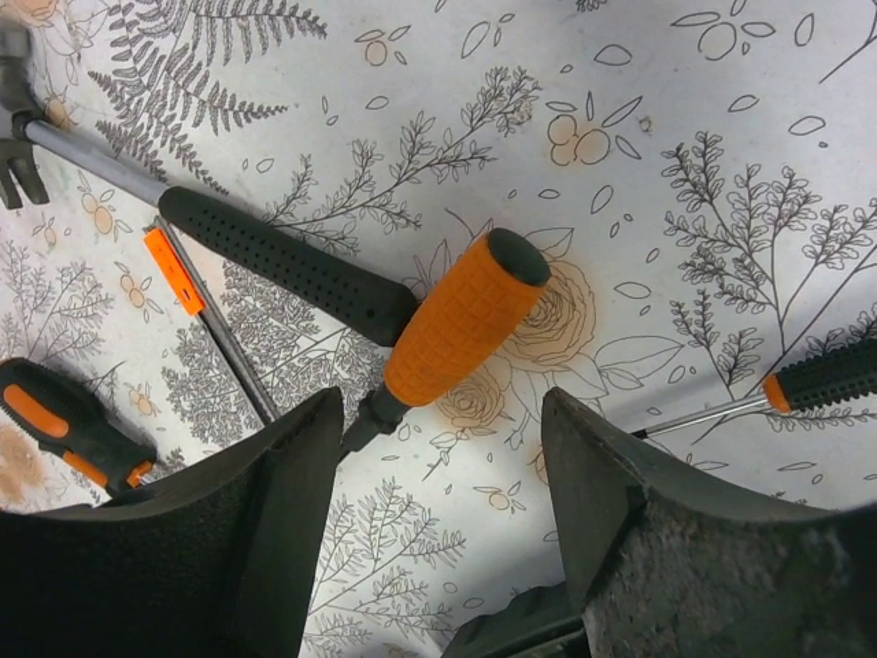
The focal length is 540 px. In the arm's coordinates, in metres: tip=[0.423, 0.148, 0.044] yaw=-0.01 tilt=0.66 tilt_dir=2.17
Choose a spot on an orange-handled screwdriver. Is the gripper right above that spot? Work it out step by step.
Orange-handled screwdriver: pixel (495, 284)
Where the gripper would land: (466, 377)
Error right in the picture ≈ 0.012 m
Error up in the picture ≈ 0.032 m
Picture right, in the arm's axes = (cos(yaw), sin(yaw)) = (cos(-0.01), sin(-0.01)) = (1.000, -0.010)
Picture up, in the arm's axes = (-sin(yaw), cos(yaw)) = (0.010, 1.000)
Move = error right · picture right + error up · picture up = 0.012 · (1.000, -0.010) + 0.032 · (0.010, 1.000) = (0.012, 0.032) m
New position = tip + move = (0.423, 0.148) + (0.012, 0.032) = (0.435, 0.180) m
Distance to move = √(0.012² + 0.032²) = 0.034 m
Lined up (within 0.02 m)? 0.034 ≥ 0.02, so no
